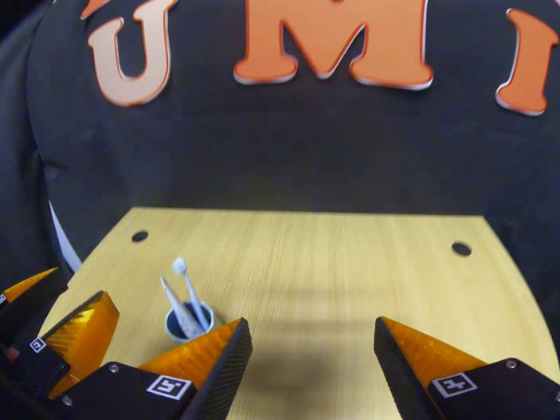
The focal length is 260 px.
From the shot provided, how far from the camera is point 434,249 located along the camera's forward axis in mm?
489

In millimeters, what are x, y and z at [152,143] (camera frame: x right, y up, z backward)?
(-297, 174, -520)

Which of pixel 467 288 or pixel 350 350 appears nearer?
pixel 350 350

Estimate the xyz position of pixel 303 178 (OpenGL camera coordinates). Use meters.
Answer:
(0.048, 0.077, -0.538)

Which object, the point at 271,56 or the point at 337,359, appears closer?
the point at 337,359

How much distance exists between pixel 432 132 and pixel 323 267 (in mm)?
374

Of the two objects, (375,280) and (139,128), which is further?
(139,128)

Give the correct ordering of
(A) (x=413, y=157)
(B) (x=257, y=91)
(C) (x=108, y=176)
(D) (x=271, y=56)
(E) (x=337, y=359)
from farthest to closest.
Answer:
1. (C) (x=108, y=176)
2. (A) (x=413, y=157)
3. (B) (x=257, y=91)
4. (D) (x=271, y=56)
5. (E) (x=337, y=359)

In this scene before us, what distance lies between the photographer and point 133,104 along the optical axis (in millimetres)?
450

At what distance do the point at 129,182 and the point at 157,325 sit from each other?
440mm

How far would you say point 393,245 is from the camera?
1.696 ft

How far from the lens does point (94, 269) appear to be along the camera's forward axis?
50.3 centimetres

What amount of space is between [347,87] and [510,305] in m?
0.580

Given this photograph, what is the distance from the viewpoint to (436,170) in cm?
47.2

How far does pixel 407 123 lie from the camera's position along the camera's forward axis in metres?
0.416

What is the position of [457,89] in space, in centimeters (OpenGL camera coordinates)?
(31.8, 25.8, -33.6)

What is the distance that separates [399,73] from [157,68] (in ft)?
1.480

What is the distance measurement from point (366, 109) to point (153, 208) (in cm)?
63.6

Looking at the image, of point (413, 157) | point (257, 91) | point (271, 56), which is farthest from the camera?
point (413, 157)

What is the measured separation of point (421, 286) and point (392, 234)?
168mm

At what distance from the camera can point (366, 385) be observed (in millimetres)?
273

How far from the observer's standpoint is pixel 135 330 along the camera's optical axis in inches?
14.79

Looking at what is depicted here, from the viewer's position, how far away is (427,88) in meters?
0.354
